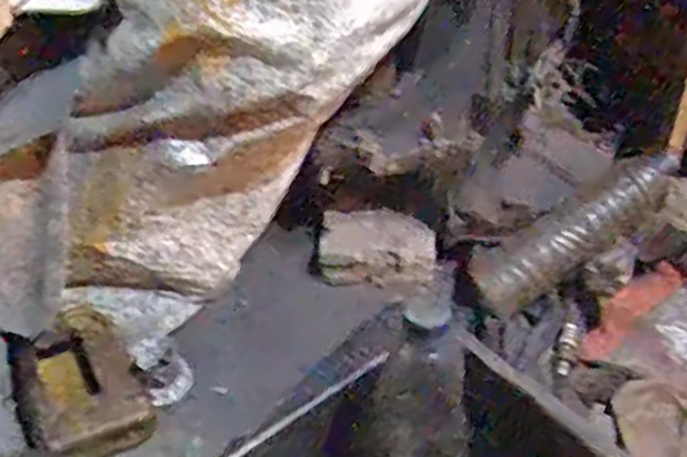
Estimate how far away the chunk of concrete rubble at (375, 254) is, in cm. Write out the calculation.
Opposite edges: (317, 243), (436, 252)
Real span ≈ 17.7 cm
Apparent span = √((436 − 317)² + (252 − 243)²) = 119 px
Focal length ≈ 770 px
Depth = focal length × real span / apparent span = 770 × 17.7 / 119 = 114.5 cm
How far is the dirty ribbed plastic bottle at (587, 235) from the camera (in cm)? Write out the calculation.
Opposite edges: (472, 291), (679, 163)
Real span ≈ 33.1 cm
Apparent span = √((679 − 472)² + (291 − 163)²) = 243 px
Depth = focal length × real span / apparent span = 770 × 33.1 / 243 = 104.9 cm
